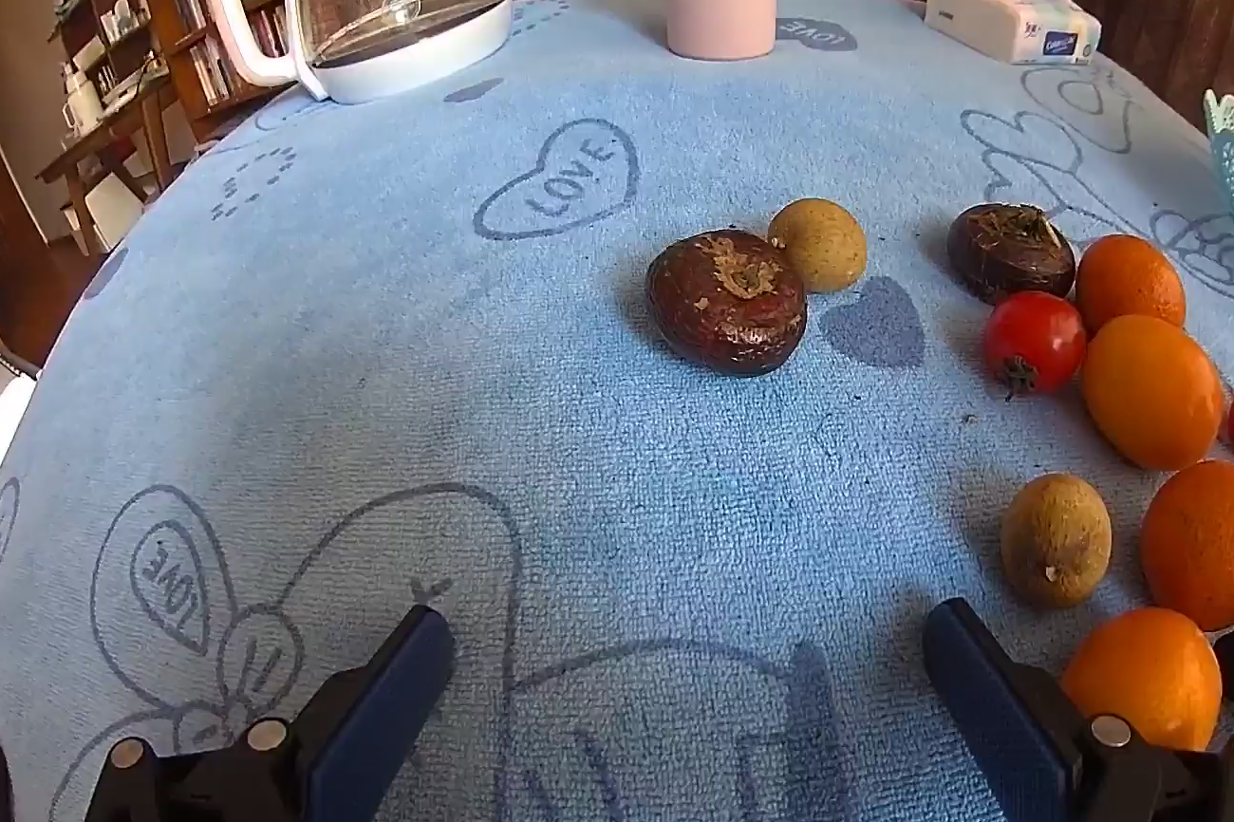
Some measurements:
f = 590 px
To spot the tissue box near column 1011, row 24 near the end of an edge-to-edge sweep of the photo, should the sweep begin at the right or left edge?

left

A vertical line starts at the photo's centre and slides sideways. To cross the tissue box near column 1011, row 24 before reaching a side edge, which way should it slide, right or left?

right

